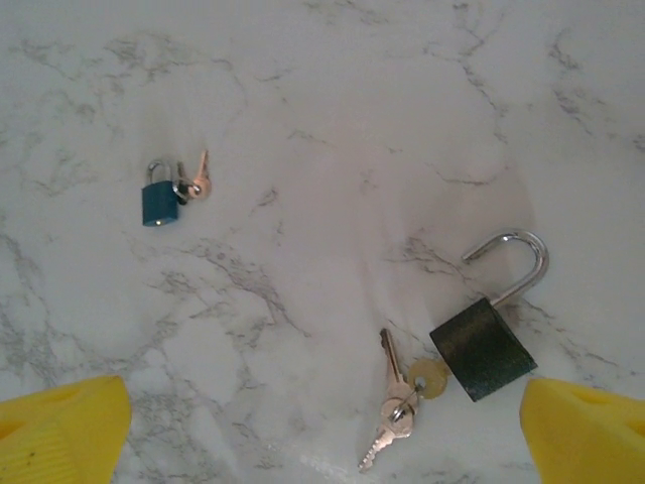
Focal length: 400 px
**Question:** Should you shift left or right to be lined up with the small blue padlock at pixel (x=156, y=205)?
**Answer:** I'd say left.

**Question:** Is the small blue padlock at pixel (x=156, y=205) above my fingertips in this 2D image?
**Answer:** Yes.

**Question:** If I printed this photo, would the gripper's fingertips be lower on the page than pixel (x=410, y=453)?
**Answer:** No.

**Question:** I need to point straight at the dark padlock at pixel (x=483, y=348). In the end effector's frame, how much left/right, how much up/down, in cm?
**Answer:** In the end effector's frame, pointing the fingers straight at the dark padlock at pixel (x=483, y=348) calls for a shift of 6.1 centimeters right and 2.9 centimeters down.

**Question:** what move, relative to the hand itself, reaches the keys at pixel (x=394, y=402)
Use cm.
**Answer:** To get to the keys at pixel (x=394, y=402): 3.1 centimeters right, 6.5 centimeters down and 6.1 centimeters forward.

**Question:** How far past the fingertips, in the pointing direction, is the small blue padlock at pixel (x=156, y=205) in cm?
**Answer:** 16.1 centimeters ahead.

